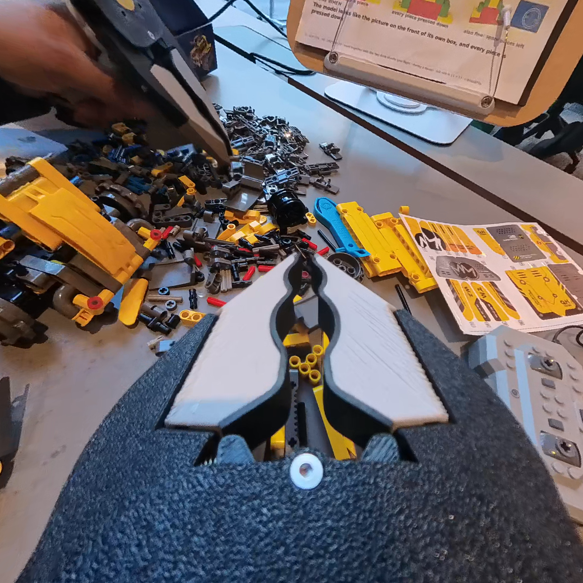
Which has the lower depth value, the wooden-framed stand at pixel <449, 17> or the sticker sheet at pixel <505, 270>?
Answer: The sticker sheet
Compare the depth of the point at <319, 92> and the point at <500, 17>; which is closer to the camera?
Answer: The point at <500, 17>
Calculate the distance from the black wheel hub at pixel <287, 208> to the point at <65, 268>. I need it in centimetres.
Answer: 16.7 cm
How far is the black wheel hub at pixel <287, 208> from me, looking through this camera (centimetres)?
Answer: 26.3 cm
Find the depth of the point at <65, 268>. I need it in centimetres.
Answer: 18.6 cm
